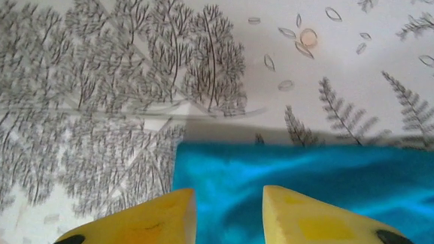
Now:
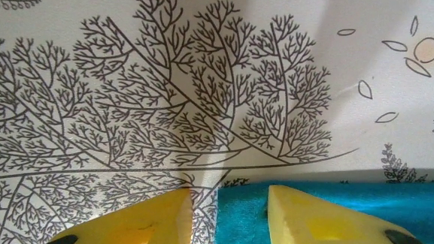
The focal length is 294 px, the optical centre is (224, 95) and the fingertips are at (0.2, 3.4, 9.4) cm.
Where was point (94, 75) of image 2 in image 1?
[78, 33]
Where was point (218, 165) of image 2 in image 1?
[163, 112]
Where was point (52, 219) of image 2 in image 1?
[25, 151]
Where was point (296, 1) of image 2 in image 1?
out of view
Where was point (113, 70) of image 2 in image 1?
[93, 31]
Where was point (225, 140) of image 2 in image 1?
[169, 91]
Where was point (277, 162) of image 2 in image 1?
[207, 113]
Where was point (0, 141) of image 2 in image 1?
out of view
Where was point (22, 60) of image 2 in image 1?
[26, 18]
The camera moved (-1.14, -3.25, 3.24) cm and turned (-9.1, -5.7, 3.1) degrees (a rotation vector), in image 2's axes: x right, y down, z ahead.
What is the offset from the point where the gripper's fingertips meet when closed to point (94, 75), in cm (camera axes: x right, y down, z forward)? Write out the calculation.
In image 1: (78, 33)
Lens distortion: small
With the camera's turn undone = (78, 33) rotated by (9.1, 5.7, -3.1) degrees = (103, -7)
Disparity in y = -7 - 75 = -82 px
Pixels from centre = -7 - 95 = -102 px
Depth = (focal length × move down - pixels from centre × move ahead) / disparity = (294 × (-3.25) - (-102) × 3.24) / (-82) = (-955.5 - (-330.48)) / (-82) = -625.02 / (-82) = 7.6 cm
Right of the camera = (x - centre x) × depth / focal length = (94 - 224) × 7.6 / 294 = -3.4 cm
Down from the camera = (y - centre y) × depth / focal length = (75 - 95) × 7.6 / 294 = -0.5 cm
From the fingertips = (right, down, depth) - fingertips = (-3.4, -0.5, 7.6) - (0.2, 3.4, 9.4) = (-3.6, -3.9, -1.8) cm
Would the fingertips close on that exact spot? no
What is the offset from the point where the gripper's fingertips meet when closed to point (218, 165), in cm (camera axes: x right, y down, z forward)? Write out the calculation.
In image 1: (163, 112)
Lens distortion: small
With the camera's turn undone = (163, 112) rotated by (9.1, 5.7, -3.1) degrees = (193, 68)
Disparity in y = 68 - 165 = -97 px
Pixels from centre = 68 - 95 = -27 px
Depth = (focal length × move down - pixels from centre × move ahead) / disparity = (294 × (-3.25) - (-27) × 3.24) / (-97) = (-955.5 - (-87.48)) / (-97) = -868.02 / (-97) = 8.9 cm
Right of the camera = (x - centre x) × depth / focal length = (218 - 224) × 8.9 / 294 = -0.2 cm
Down from the camera = (y - centre y) × depth / focal length = (165 - 95) × 8.9 / 294 = 2.1 cm
From the fingertips = (right, down, depth) - fingertips = (-0.2, 2.1, 8.9) - (0.2, 3.4, 9.4) = (-0.4, -1.3, -0.5) cm
Would the fingertips close on that exact spot? maybe
